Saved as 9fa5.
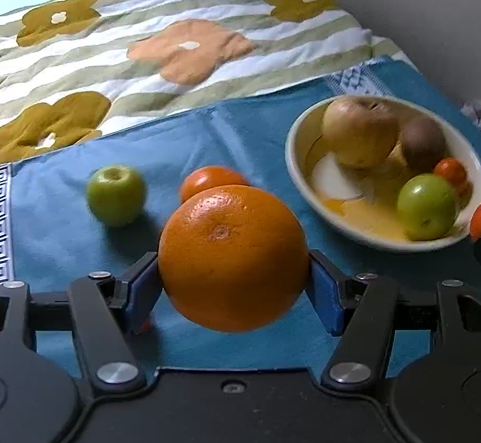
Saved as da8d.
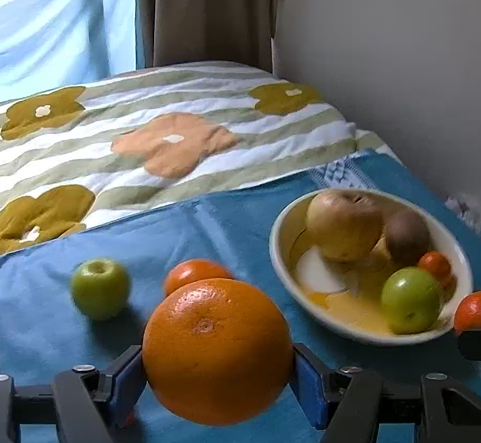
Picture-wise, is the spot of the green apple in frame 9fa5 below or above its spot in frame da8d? above
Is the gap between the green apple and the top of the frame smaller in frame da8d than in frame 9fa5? no
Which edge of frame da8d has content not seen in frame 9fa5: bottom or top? top
